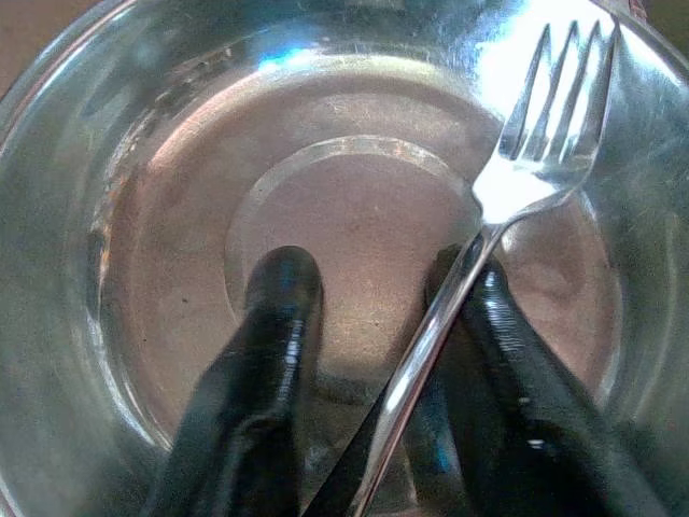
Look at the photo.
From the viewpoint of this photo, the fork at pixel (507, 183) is 4.8 inches away.
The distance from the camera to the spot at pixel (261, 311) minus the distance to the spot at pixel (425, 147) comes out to -2.0 inches.
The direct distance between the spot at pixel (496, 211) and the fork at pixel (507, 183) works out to 0.4 inches.
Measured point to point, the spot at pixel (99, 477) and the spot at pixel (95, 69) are 4.0 inches apart.
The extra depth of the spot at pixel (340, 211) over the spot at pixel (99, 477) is 1.2 inches.
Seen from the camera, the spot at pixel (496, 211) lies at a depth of 4.6 inches.
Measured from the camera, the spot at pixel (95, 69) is 4.6 inches away.
